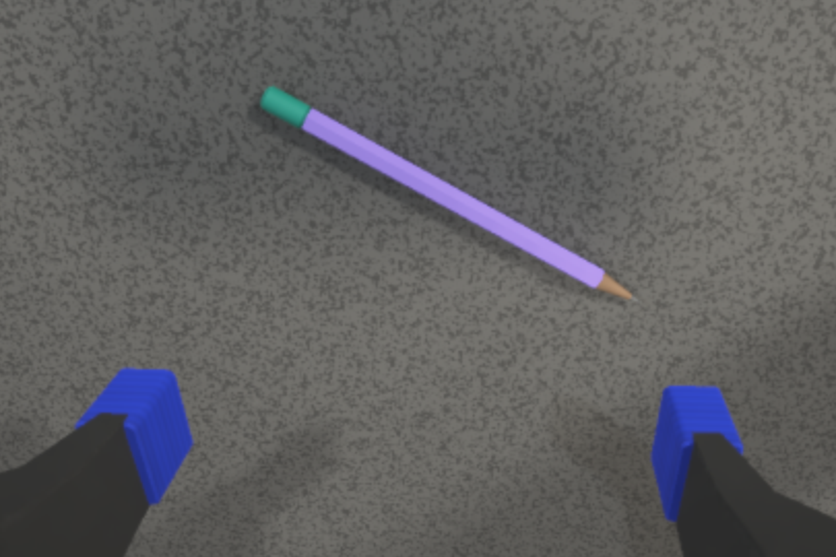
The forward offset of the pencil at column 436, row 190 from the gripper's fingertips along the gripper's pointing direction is 9.0 centimeters.
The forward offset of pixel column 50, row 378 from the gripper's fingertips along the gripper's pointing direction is 10.3 centimeters.
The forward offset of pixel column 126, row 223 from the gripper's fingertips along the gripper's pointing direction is 10.0 centimeters.
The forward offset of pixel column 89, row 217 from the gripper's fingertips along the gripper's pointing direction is 10.0 centimeters.
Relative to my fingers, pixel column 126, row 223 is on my left.
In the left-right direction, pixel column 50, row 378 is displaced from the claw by 15.6 centimeters left.
